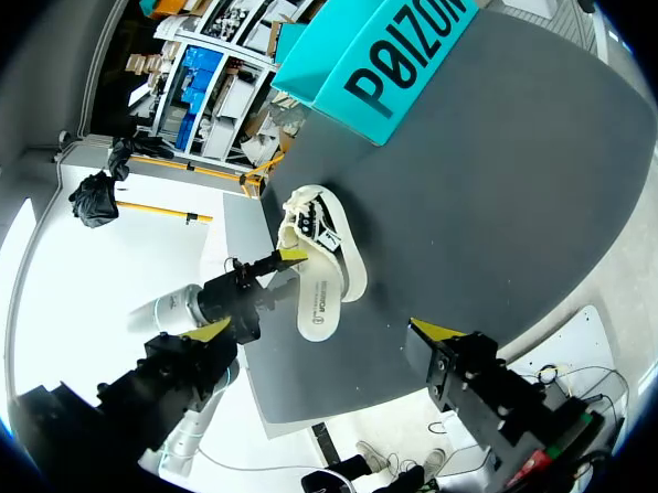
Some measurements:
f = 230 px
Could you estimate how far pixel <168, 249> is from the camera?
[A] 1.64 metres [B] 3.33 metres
A
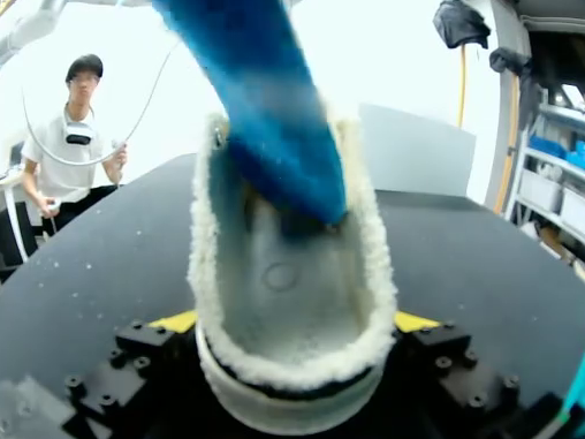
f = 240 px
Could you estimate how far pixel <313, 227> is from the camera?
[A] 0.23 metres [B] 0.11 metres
B
